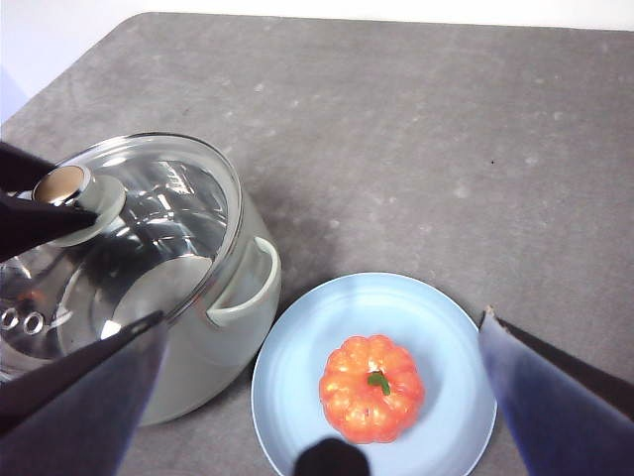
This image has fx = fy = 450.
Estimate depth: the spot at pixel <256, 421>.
36.7cm
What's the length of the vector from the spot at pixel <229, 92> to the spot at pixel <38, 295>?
41.2cm
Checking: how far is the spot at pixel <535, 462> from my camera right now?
10.3cm
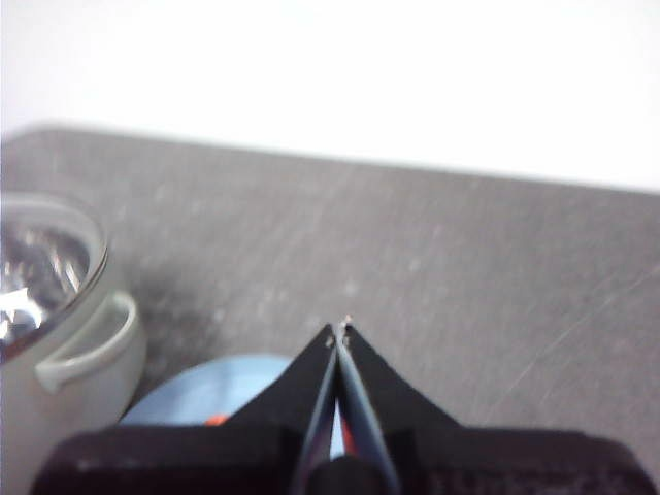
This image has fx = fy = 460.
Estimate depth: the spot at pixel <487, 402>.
39.3cm
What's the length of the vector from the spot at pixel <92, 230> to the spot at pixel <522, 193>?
57.5cm
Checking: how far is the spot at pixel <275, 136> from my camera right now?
83.5cm
